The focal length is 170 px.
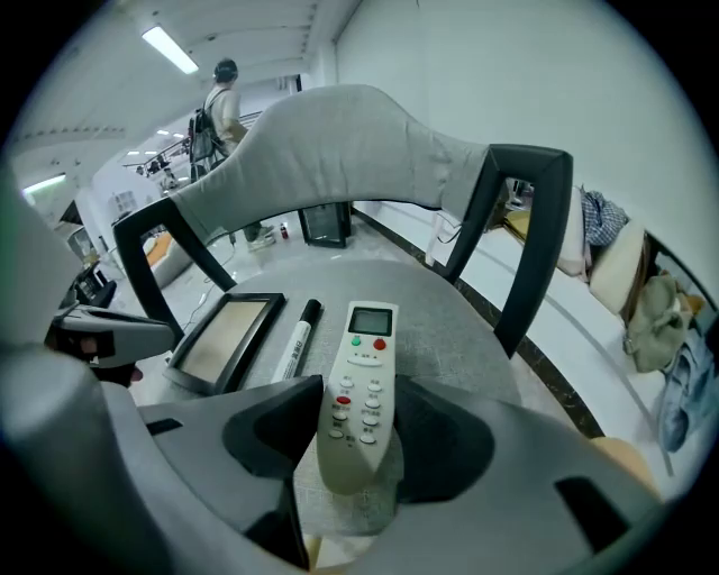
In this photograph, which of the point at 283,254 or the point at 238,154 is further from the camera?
the point at 283,254

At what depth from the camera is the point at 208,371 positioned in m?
0.13

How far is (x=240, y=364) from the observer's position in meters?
0.14

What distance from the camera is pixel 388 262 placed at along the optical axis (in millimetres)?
312

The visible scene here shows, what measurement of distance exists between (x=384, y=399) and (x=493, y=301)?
0.78 meters

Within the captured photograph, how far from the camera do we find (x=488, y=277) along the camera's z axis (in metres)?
0.63

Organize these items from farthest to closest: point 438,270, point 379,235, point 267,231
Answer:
point 267,231 > point 379,235 > point 438,270

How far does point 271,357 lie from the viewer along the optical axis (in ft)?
0.52

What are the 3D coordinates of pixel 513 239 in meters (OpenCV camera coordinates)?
(0.554, -0.185, 0.478)

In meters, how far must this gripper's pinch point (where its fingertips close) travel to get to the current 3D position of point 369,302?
0.05

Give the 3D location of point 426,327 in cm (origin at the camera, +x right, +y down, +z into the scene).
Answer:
(7.4, 4.1, 18.1)

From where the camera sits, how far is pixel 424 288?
0.786 ft

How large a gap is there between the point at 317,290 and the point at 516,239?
686 millimetres

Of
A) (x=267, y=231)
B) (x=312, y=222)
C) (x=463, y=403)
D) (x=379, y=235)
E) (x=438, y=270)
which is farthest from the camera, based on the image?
(x=267, y=231)

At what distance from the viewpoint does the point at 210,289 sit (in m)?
1.06

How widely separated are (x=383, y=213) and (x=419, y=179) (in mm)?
1160

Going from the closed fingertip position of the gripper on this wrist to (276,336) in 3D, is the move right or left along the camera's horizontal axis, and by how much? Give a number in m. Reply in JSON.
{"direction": "left", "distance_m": 0.088}

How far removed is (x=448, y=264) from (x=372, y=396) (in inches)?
10.62

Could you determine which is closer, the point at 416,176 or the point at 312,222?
the point at 416,176

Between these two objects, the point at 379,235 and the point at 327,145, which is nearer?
the point at 327,145

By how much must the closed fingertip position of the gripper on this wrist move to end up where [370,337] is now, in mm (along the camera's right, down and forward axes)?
(14, -22, 5)

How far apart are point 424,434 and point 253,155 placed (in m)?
0.45

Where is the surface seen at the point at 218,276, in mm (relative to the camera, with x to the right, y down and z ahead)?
(-285, -29, 285)

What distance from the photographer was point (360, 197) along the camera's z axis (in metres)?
0.34

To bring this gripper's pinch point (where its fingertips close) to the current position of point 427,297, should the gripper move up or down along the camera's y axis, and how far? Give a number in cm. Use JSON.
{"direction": "up", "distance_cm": 4.5}

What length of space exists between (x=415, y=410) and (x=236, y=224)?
40.0 centimetres

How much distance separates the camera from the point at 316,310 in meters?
0.20
